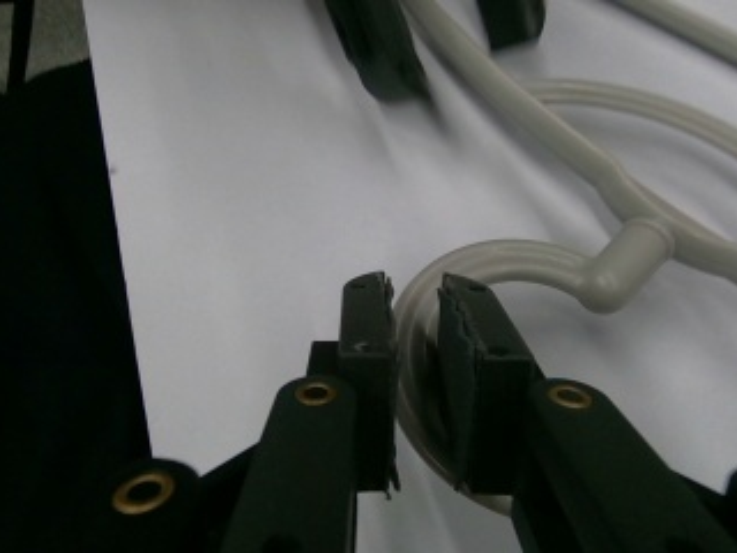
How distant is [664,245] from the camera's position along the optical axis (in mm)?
95

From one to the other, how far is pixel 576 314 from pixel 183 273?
11.9 centimetres

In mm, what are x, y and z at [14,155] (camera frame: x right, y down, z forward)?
(-196, -67, 273)

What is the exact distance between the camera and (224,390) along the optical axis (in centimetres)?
13.9

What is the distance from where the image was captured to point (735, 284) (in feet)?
0.456

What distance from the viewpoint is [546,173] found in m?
0.165

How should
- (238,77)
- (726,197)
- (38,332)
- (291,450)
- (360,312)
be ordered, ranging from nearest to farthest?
(291,450), (360,312), (726,197), (238,77), (38,332)

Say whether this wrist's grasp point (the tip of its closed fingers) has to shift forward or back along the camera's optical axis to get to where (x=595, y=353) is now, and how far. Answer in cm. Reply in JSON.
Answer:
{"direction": "forward", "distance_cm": 2.6}

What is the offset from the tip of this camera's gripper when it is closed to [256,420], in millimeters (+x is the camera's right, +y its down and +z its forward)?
(-38, 32, 23)

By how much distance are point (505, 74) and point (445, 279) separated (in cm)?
10.4

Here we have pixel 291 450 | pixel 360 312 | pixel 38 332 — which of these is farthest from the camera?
pixel 38 332

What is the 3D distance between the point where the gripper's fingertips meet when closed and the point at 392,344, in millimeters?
36

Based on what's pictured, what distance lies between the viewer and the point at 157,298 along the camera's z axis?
153 mm

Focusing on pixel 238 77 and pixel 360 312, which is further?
pixel 238 77

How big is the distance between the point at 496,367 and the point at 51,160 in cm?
28.7

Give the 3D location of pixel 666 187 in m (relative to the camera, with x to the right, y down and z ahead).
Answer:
(0.096, -0.029, 0.161)

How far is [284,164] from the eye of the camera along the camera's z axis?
17.3 cm

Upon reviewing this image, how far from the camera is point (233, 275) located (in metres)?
0.155

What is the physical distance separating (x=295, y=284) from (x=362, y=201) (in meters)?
0.036

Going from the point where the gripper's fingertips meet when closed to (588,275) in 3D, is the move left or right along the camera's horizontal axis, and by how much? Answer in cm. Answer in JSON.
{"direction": "right", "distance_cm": 3.3}

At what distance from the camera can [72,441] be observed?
0.684 feet

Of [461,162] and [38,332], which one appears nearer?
[461,162]

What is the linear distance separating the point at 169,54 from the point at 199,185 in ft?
0.230

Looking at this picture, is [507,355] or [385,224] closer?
[507,355]

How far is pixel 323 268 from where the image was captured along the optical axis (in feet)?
0.507

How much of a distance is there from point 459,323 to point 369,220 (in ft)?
0.273

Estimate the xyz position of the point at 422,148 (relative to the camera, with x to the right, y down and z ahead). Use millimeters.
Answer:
(19, -44, 173)
